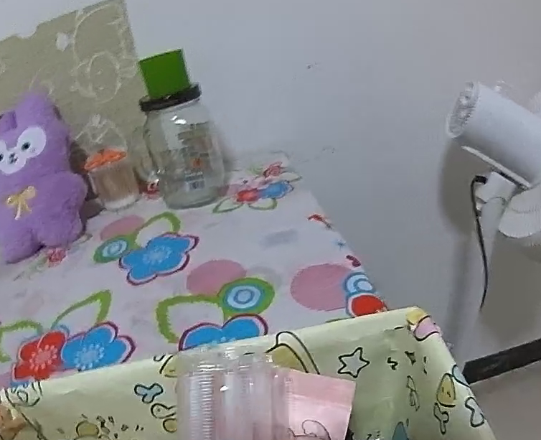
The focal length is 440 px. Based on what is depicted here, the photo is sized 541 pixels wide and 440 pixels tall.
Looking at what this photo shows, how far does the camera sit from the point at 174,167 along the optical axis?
1.671 ft

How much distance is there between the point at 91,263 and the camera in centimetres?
46.4

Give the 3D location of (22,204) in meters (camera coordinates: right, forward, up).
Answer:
(-0.304, 0.492, 0.033)

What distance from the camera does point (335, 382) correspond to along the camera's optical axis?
0.481ft

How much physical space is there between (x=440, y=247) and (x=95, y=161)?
63.4cm

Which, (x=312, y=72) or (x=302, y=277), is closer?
(x=302, y=277)

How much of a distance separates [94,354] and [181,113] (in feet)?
0.933

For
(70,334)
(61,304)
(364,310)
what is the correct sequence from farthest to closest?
(61,304) → (70,334) → (364,310)

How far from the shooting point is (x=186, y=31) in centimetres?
58.2

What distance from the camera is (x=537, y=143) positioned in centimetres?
53.5

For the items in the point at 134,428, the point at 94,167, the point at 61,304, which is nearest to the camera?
the point at 134,428

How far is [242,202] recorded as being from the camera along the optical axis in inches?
20.62

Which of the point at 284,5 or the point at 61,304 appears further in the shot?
the point at 284,5

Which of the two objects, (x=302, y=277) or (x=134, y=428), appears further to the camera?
(x=302, y=277)

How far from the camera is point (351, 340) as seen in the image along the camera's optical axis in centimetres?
17.2

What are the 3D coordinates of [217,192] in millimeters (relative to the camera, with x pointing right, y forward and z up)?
(-63, 536, 35)

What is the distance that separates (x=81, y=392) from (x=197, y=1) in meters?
0.558

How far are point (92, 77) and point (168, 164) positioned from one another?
208mm

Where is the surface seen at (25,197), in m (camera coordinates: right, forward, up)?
(-0.300, 0.493, 0.042)

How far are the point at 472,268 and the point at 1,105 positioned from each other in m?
0.910

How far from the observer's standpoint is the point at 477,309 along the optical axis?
0.784 m

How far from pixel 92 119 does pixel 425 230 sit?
602 millimetres

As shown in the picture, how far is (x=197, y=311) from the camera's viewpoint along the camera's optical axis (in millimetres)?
355
